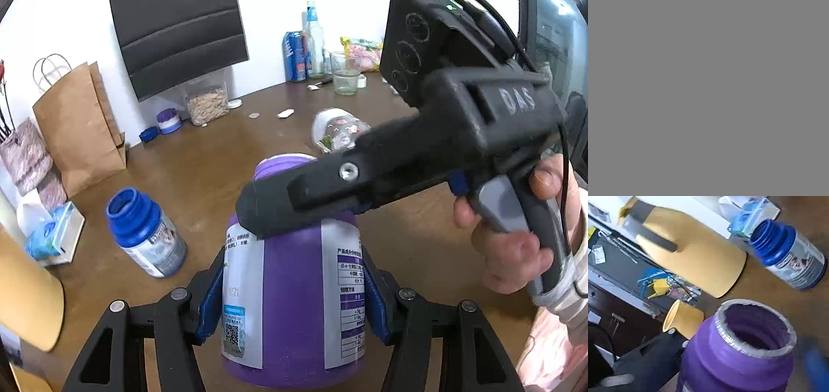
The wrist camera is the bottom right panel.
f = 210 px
- Who's closer to the camera, the spot at (648, 275) or the spot at (619, 304)?
- the spot at (648, 275)
- What distance is the spot at (622, 285) from the camera at? A rough figure will do.
- ~268 cm
- Distance of the spot at (625, 315) from the lens? A rough figure will do.
- ~403 cm
- What depth would a depth sensor at the camera report for the spot at (609, 245)? A rough figure will do.
- ~263 cm
- Need to know the nearer one: the spot at (661, 238) or the spot at (792, 378).
- the spot at (792, 378)
- Measure the straight-line distance from the spot at (619, 304) to the spot at (792, 378). A rough figure will do.
- ~419 cm
- dist the spot at (648, 275) to the spot at (625, 315)? A rough figure will do.
- ~178 cm
